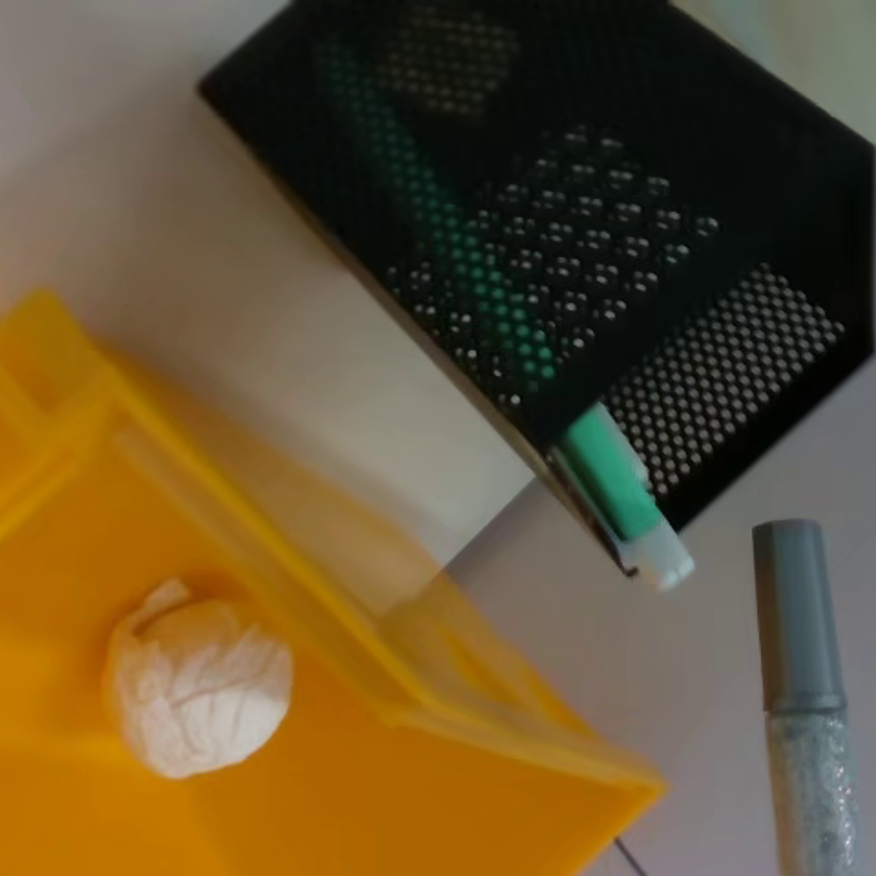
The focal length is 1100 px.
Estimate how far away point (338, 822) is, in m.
0.360
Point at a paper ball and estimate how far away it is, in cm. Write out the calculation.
Location: (196, 679)
Edge pixels: (128, 616), (260, 748)
Span in pixels = sqrt((260 - 128)^2 + (748 - 616)^2) = 187 px
Physical span ≈ 5.2 cm
Depth = focal length * physical span / span in pixels = 1100 * 5.2 / 187 = 30.6 cm
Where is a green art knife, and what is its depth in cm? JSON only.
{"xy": [608, 469], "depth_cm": 21.6}
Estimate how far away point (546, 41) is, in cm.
19.8
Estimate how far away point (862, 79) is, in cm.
30.4
